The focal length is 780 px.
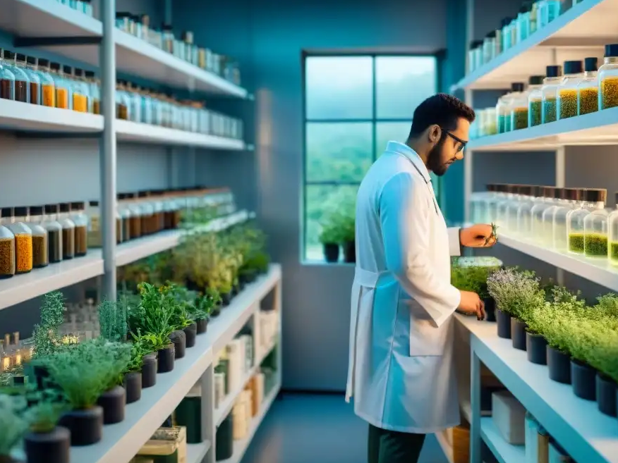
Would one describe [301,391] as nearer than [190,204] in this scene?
No

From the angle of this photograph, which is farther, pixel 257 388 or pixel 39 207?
pixel 257 388

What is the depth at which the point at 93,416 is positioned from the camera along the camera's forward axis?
1811mm

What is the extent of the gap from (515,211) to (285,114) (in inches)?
99.7

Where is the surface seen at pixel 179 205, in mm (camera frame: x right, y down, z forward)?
(-710, -143, 4285)

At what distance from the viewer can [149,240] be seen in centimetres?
356

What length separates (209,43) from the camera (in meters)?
5.58

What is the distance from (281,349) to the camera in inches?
218

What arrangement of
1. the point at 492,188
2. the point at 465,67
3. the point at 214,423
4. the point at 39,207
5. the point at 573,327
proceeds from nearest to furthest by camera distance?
the point at 573,327 < the point at 39,207 < the point at 214,423 < the point at 492,188 < the point at 465,67

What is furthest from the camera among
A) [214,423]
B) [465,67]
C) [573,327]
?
[465,67]

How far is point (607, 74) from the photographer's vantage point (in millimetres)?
2121

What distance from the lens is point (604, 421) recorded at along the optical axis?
1.80 m

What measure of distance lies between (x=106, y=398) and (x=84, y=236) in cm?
115

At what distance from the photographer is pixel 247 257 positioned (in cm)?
470

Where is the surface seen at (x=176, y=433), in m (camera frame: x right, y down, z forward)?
(-0.45, 0.69, 2.66)

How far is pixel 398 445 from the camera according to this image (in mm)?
2730

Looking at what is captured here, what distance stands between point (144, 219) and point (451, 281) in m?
1.50

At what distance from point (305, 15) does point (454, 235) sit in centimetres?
276

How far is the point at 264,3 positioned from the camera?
5.51 meters

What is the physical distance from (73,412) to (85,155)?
229 cm

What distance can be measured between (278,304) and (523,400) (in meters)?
3.20

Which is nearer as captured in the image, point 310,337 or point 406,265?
point 406,265

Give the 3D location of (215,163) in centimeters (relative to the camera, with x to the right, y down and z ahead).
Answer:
(-68, -50, 567)
